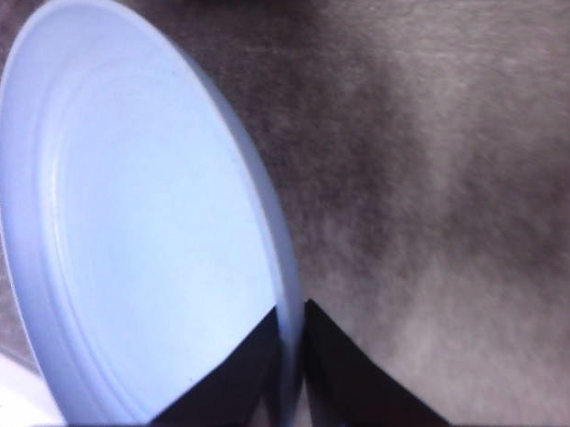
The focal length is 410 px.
* **more distant: the point at (91, 36) or the plate at (131, 233):** the plate at (131, 233)
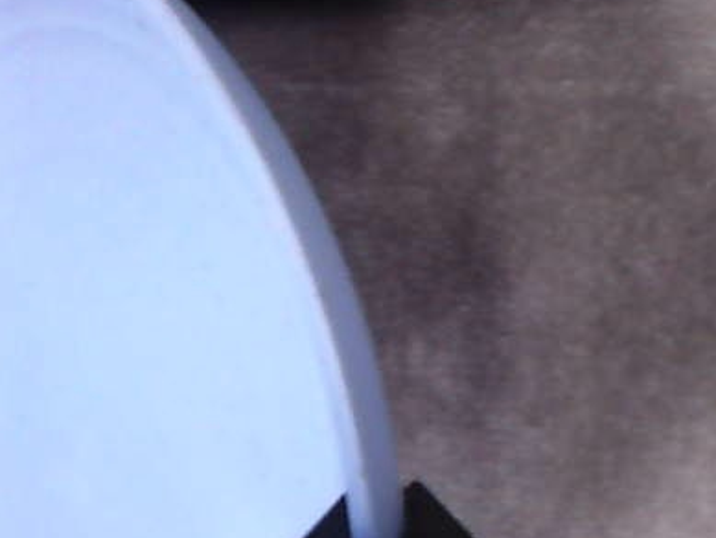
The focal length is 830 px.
* **more distant: the point at (521, 142) or the point at (264, 537):** the point at (521, 142)
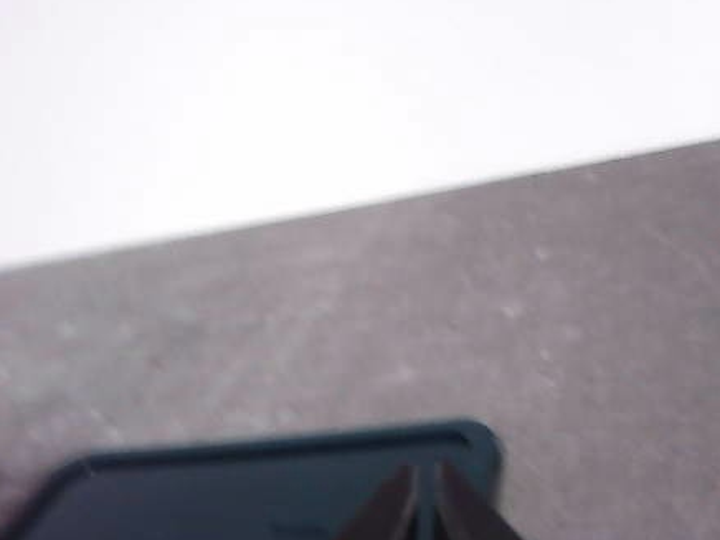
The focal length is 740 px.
* **more distant: the point at (261, 217) or the point at (17, 347):** the point at (261, 217)
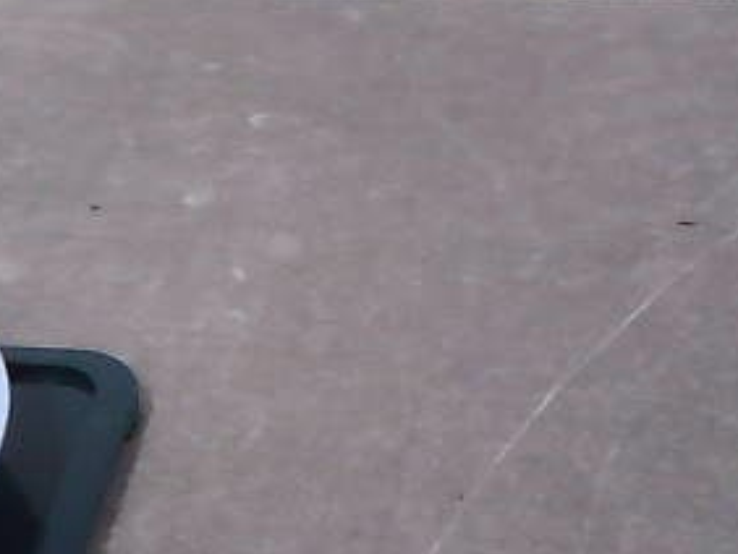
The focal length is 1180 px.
* **more distant: the point at (673, 516) or the point at (734, 6):** the point at (734, 6)
